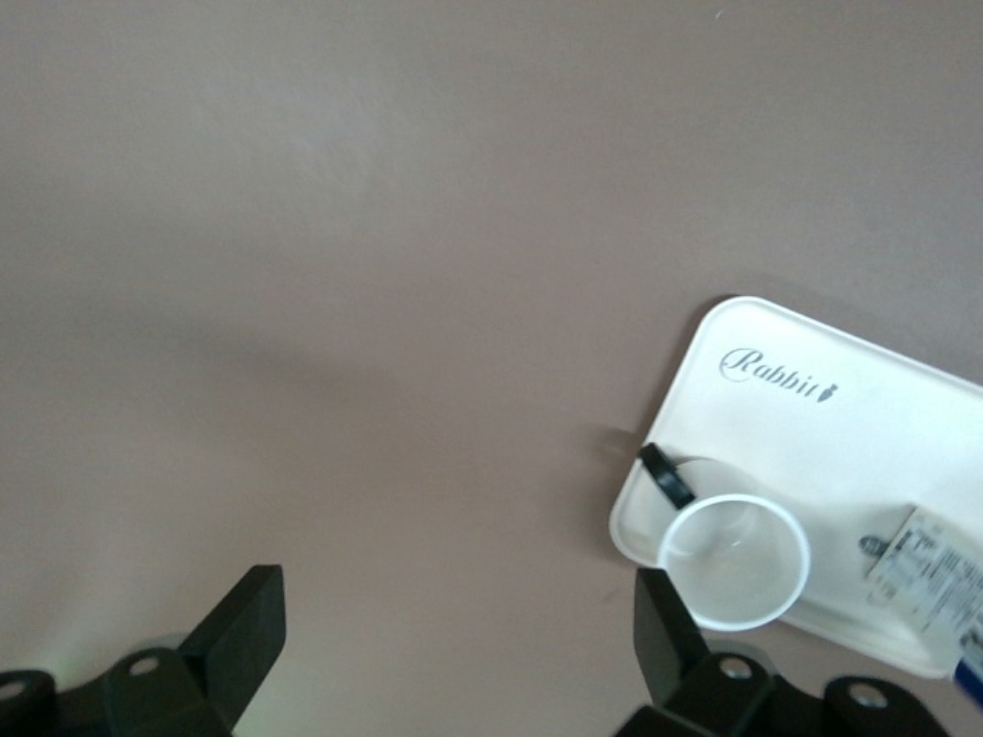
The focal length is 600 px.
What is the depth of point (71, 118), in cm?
45.1
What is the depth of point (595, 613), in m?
0.49
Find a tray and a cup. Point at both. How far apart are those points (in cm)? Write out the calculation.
Tray: at (854, 433), depth ≈ 44.3 cm
Cup: at (734, 559), depth ≈ 46.1 cm
Offset across the image ≈ 13.0 cm
Depth offset = 46.1 - 44.3 = 1.8 cm
Total distance = √(offset across the image² + depth offset²) = √(13.0² + 1.8²) = 13.1 cm
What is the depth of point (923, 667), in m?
0.47
